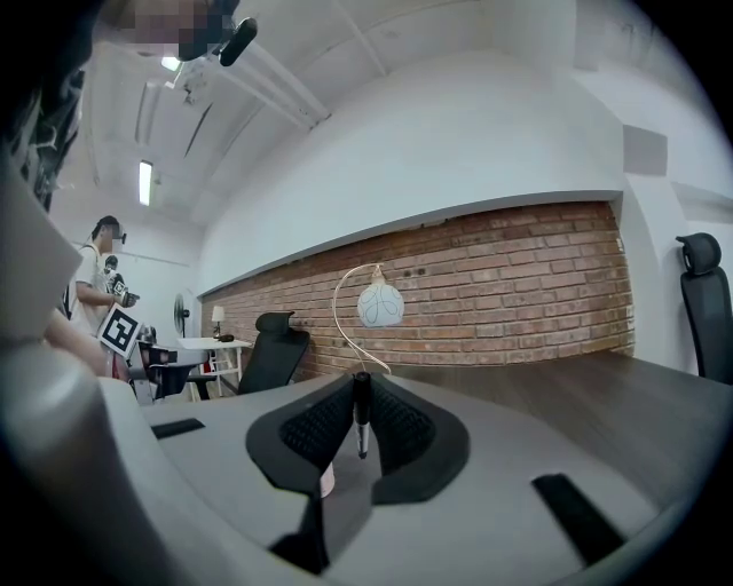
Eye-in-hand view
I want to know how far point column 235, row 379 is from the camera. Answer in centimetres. 174.2
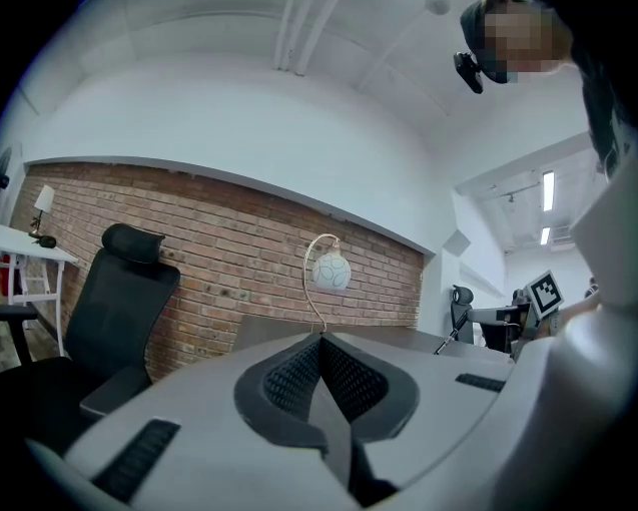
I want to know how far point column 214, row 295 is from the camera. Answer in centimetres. 66.3
